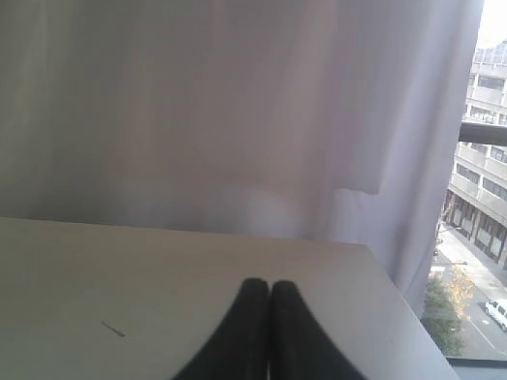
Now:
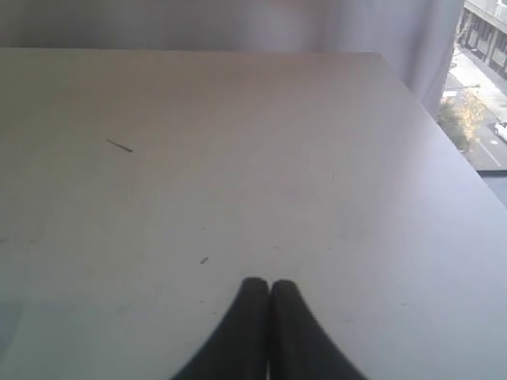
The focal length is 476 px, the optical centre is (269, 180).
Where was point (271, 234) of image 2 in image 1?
out of view
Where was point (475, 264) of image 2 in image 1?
out of view
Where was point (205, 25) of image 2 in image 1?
[209, 209]
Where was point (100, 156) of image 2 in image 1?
[94, 342]
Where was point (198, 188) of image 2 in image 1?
out of view
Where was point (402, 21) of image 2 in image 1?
[387, 216]
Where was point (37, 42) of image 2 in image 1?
[52, 215]
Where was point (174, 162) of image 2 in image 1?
[165, 352]
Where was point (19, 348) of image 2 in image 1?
out of view
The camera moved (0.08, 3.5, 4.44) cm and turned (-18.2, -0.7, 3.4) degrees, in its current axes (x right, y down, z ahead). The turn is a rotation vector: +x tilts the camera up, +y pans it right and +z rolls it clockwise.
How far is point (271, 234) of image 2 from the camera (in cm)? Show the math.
Same point in image 1: out of view, so can't triangulate
Depth: about 37.0 cm
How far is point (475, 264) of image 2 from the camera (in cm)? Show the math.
Same point in image 1: out of view, so can't triangulate
Depth: about 35.1 cm
